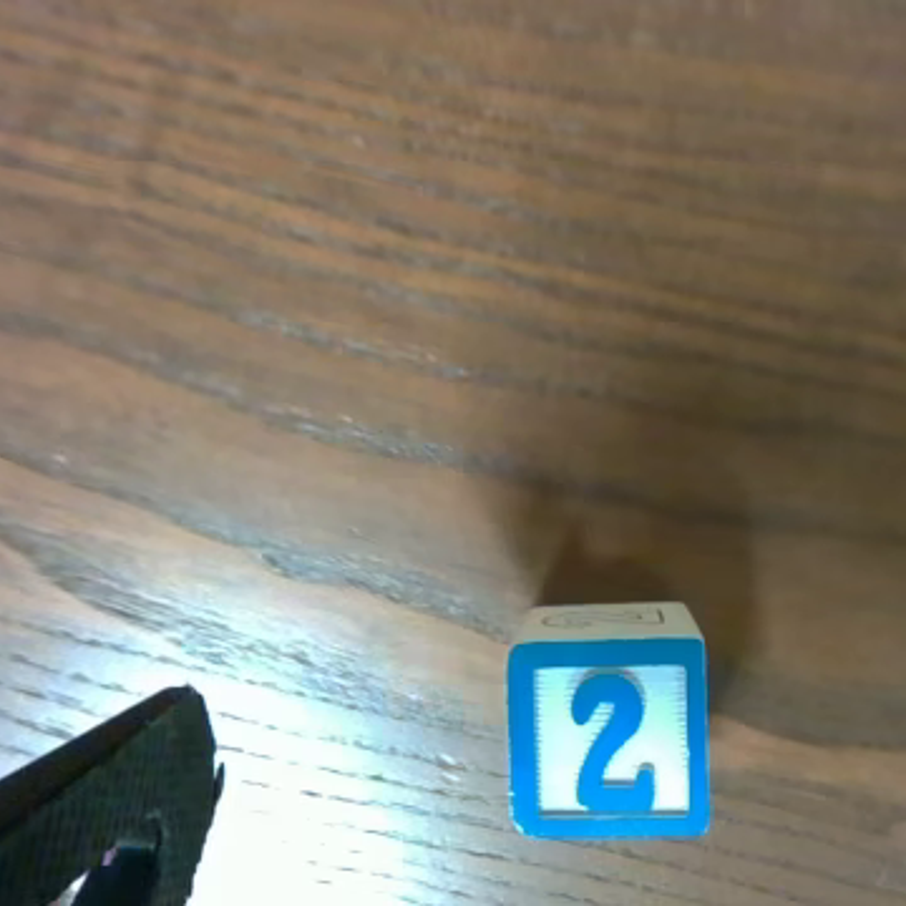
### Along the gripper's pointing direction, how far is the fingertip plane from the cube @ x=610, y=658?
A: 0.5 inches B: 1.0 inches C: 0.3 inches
B

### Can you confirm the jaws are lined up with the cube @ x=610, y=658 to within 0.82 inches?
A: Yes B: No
A

